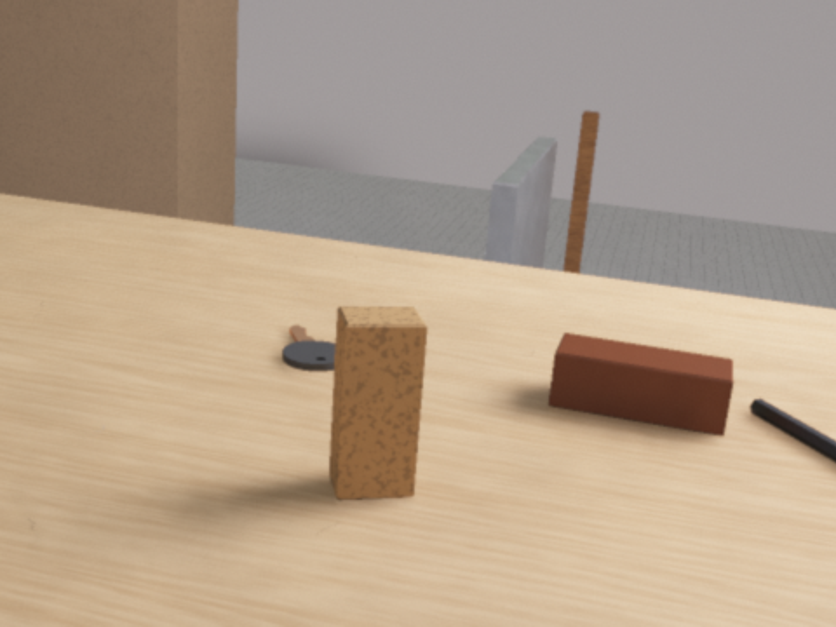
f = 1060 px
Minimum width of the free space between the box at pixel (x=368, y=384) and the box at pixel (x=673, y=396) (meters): 0.074
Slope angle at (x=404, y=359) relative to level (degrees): 90
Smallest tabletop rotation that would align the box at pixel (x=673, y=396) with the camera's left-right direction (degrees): 15
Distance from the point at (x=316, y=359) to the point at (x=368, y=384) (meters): 0.105
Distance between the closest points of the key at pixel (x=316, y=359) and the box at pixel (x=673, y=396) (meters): 0.075
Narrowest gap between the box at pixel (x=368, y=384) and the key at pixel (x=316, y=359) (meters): 0.078
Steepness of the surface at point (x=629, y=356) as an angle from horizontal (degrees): 1
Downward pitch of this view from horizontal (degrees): 19
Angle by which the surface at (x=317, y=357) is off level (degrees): 3
